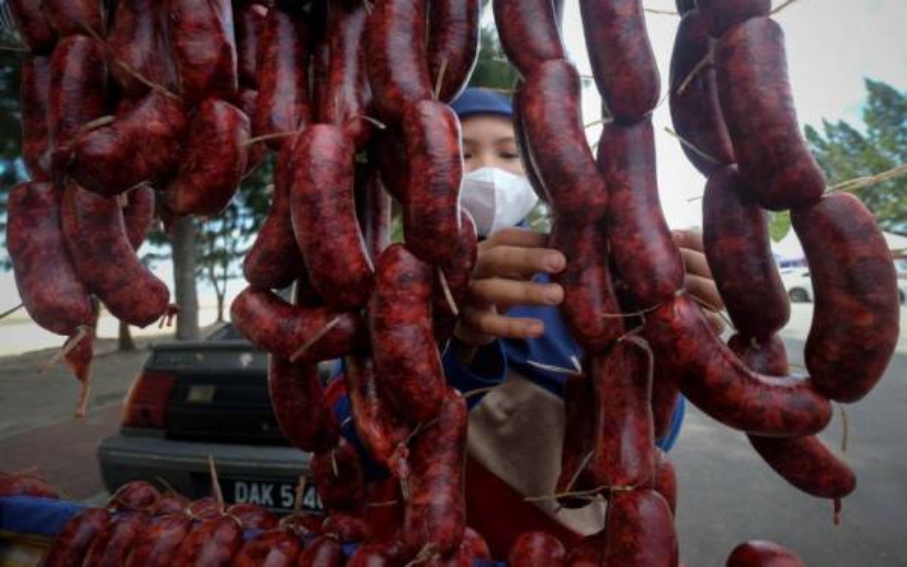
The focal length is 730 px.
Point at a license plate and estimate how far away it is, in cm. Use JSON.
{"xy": [271, 495], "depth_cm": 250.6}
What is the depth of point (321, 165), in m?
0.822
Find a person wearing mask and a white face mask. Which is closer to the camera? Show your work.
Person wearing mask: at (519, 342), depth ≈ 143.2 cm
White face mask: at (496, 198), depth ≈ 126.0 cm
Depths: 126.0 < 143.2
Closer to the camera: white face mask
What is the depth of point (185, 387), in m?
2.803
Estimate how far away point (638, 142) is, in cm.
85.5
